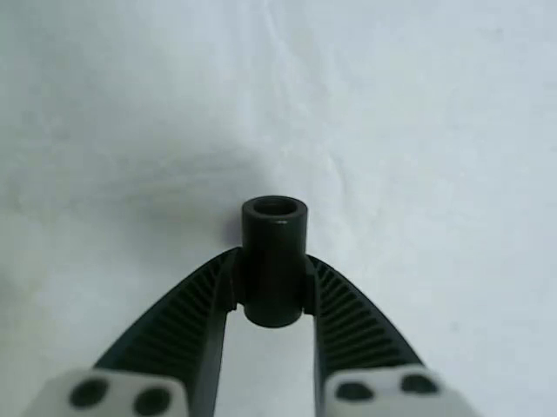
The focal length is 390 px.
Q: I need the width of the black sleeve seen at 274,252.
A: About 2.1 centimeters
Q: What's the end-to-end length of the black sleeve seen at 274,252?
A: About 4.2 centimeters
Q: The black sleeve seen at 274,252 — depth?
A: About 11.5 centimeters
